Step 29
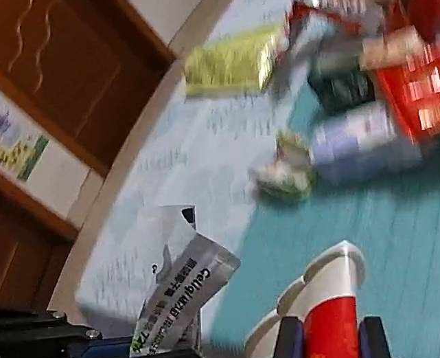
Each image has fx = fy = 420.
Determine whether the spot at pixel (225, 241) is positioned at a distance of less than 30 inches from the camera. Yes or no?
yes
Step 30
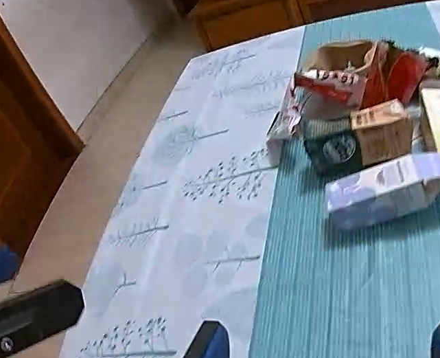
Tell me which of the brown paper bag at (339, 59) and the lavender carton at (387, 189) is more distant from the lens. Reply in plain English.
Measured from the camera, the farther of the brown paper bag at (339, 59) and the lavender carton at (387, 189) is the brown paper bag.
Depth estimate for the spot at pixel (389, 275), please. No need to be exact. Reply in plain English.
The spot at pixel (389, 275) is at a depth of 12 inches.
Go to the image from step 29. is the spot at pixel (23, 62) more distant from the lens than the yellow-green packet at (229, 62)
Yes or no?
yes
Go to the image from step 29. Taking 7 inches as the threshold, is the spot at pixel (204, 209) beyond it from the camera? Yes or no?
yes
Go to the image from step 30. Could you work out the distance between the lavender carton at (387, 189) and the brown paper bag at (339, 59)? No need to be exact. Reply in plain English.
The distance separating the lavender carton at (387, 189) and the brown paper bag at (339, 59) is roughly 11 inches.
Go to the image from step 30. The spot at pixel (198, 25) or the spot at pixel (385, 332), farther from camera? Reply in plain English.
Out of the spot at pixel (198, 25) and the spot at pixel (385, 332), the one further from the camera is the spot at pixel (198, 25).
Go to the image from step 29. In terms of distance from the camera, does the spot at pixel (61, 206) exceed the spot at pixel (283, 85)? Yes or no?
yes
